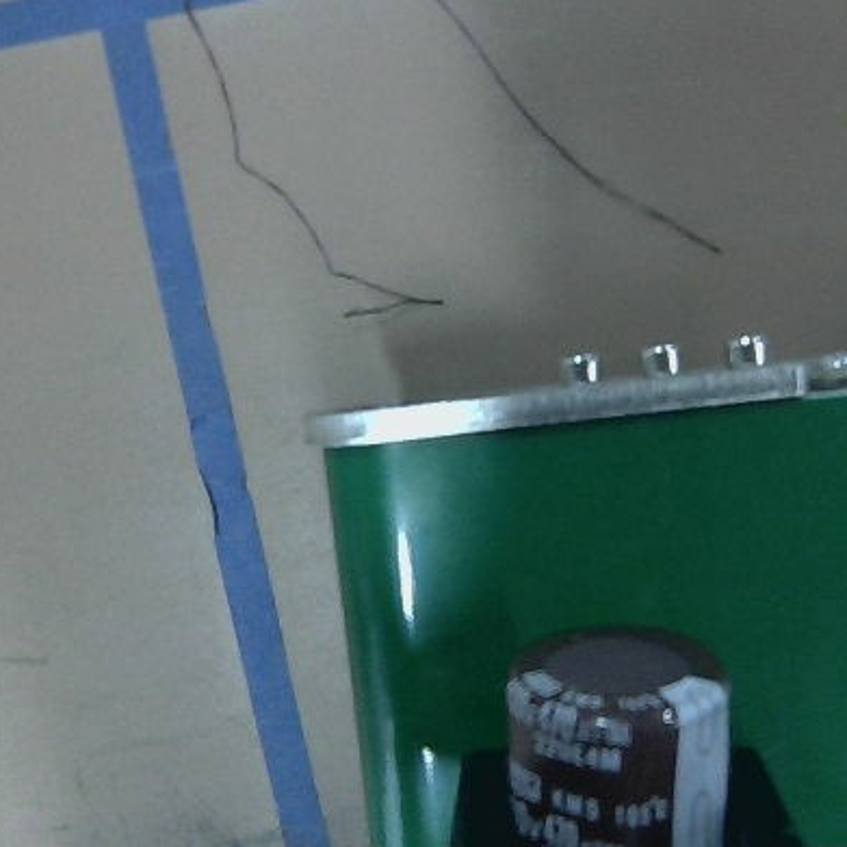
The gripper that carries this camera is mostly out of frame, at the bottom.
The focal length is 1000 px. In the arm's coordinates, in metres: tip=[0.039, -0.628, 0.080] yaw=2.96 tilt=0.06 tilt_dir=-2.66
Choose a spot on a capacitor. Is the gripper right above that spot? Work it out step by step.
Capacitor: at (618, 709)
Where the gripper would land: (607, 811)
Error right in the picture: about -0.002 m
Error up in the picture: about 0.026 m
Picture right, in the arm's axes = (cos(yaw), sin(yaw)) = (cos(2.96), sin(2.96)) = (-0.984, 0.181)
Picture up, in the arm's axes = (-sin(yaw), cos(yaw)) = (-0.181, -0.984)
Move = error right * picture right + error up * picture up = -0.002 * (-0.984, 0.181) + 0.026 * (-0.181, -0.984) = (-0.003, -0.026) m
Target = tip + move = (0.039, -0.628) + (-0.003, -0.026) = (0.036, -0.654) m
Length of the move = sqrt((-0.003)^2 + (-0.026)^2) = 0.026 m
Lined up (within 0.02 m)? 0.026 >= 0.02, so no
